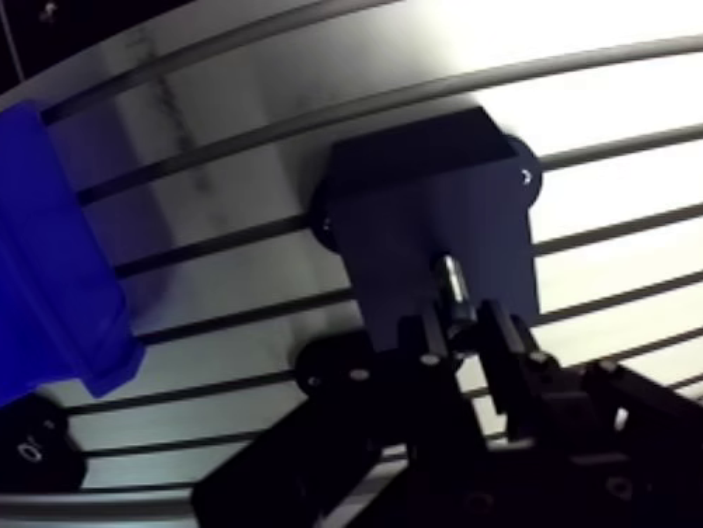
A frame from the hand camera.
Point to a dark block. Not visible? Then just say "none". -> (404,183)
